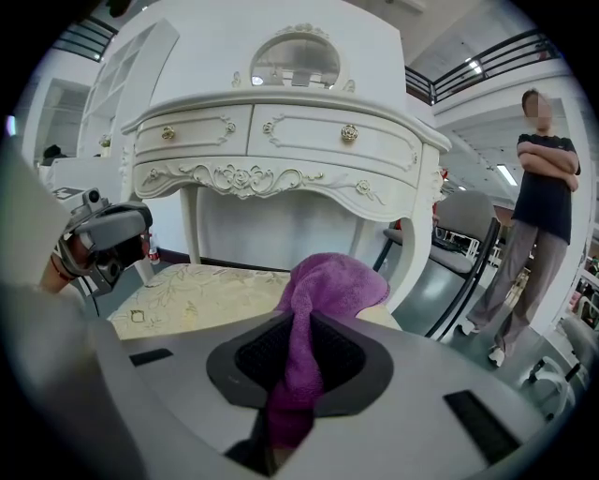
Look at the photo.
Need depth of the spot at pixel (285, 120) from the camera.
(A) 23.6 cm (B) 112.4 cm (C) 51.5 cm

(A)

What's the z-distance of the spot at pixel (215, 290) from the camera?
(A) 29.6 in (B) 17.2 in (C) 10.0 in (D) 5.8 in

(D)

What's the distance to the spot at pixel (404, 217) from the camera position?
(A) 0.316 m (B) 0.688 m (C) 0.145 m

(A)

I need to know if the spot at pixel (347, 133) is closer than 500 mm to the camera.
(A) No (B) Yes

(B)

